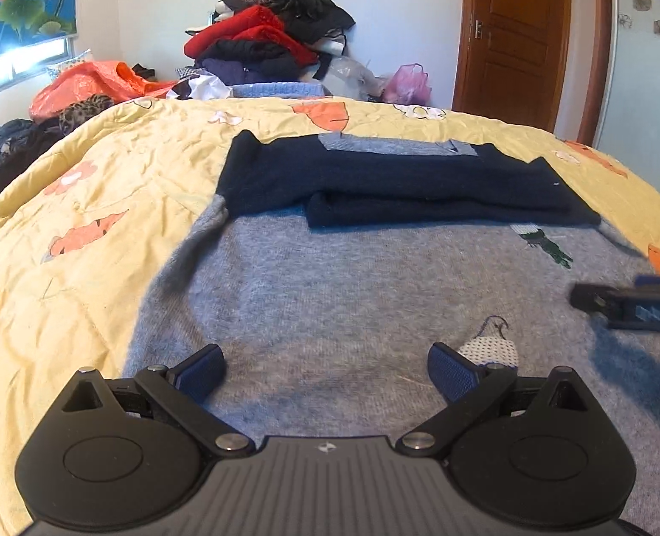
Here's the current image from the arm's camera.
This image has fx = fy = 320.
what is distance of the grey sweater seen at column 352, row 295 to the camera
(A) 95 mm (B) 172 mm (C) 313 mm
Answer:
B
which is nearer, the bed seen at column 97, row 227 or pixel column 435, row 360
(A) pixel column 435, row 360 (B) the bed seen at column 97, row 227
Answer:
A
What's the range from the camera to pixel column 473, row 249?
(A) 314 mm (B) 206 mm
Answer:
B
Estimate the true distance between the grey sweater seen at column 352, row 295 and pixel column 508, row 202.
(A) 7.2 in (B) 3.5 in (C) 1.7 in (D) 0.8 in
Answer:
A
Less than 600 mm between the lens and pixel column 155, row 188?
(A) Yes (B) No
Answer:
A
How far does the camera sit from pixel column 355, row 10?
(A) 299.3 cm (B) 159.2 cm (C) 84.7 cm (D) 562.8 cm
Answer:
B
